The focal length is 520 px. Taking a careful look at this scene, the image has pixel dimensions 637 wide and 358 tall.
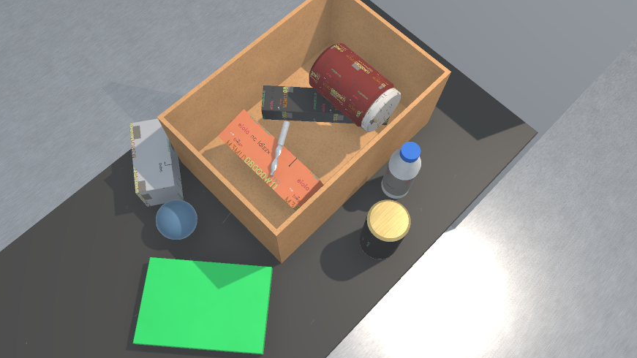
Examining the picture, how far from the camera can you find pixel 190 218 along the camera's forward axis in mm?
846

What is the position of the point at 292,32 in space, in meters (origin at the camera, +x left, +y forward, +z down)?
(0.045, 0.896, -0.252)

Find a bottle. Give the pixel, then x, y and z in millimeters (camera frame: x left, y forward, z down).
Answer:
[401, 170], at (-131, 821, -13)

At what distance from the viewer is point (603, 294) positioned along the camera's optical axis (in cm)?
170.7

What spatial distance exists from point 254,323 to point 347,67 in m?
0.421

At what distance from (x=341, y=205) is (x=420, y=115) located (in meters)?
0.206

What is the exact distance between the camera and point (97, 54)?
6.568 feet

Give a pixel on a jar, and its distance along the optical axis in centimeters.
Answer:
(354, 87), 78.5 centimeters

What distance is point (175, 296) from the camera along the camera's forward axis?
0.828 meters

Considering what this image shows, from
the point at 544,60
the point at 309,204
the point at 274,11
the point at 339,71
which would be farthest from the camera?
the point at 274,11

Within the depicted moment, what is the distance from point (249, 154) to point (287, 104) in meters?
0.107

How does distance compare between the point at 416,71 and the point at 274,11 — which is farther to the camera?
the point at 274,11

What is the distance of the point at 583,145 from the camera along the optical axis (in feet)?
6.256

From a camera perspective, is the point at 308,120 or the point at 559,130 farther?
the point at 559,130

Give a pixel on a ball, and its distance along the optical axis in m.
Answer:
(176,219), 0.833 m

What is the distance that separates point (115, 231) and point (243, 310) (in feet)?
0.867

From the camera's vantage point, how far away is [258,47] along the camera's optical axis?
2.781ft

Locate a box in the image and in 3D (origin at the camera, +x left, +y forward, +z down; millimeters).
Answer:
[262,157], at (88, 825, -34)

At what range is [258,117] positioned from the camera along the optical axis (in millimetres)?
974

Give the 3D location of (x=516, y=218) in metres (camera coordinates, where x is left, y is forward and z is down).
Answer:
(-0.681, 1.797, 0.135)

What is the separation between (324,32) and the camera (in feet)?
3.243
